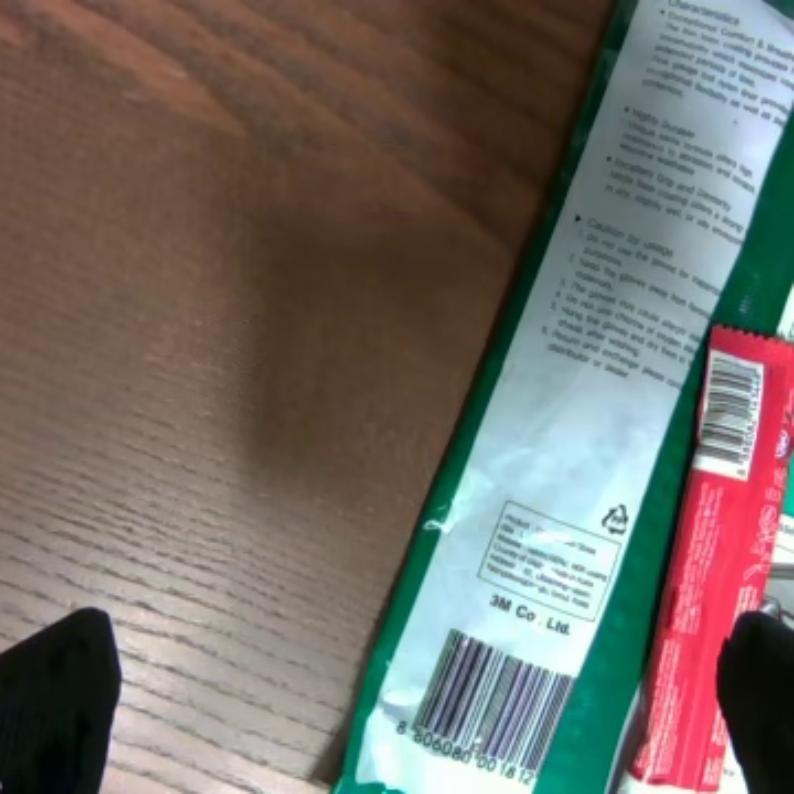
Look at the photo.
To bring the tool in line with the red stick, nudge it right.
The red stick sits 190 mm from the camera.
